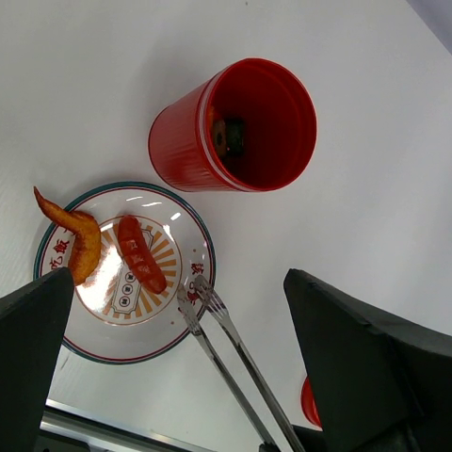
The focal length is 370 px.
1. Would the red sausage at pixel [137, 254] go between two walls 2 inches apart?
Yes
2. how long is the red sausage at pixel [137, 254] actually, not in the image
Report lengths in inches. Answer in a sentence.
Measured end to end, the red sausage at pixel [137, 254] is approximately 3.6 inches.
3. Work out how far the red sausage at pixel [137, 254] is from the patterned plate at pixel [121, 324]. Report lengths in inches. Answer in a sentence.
Measured in 3D, the distance from the red sausage at pixel [137, 254] to the patterned plate at pixel [121, 324] is 3.4 inches.
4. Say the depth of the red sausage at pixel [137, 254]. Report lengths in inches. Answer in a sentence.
Looking through the camera, the red sausage at pixel [137, 254] is about 15.5 inches away.
